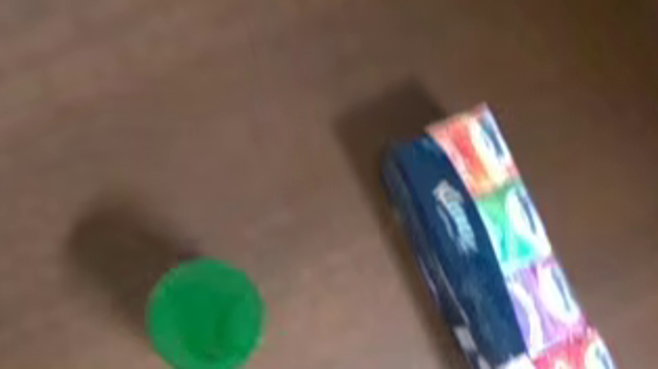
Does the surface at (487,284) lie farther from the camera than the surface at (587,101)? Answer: No.
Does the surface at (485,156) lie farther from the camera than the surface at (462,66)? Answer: No.
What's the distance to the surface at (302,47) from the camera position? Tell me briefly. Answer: The distance from the camera to the surface at (302,47) is 51.0 centimeters.
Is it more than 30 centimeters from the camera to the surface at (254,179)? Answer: Yes.
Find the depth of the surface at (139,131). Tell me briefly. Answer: The distance from the camera to the surface at (139,131) is 47.1 centimeters.
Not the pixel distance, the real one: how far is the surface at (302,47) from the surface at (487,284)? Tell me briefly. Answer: A string stretched from the surface at (302,47) to the surface at (487,284) would measure 21.4 centimeters.
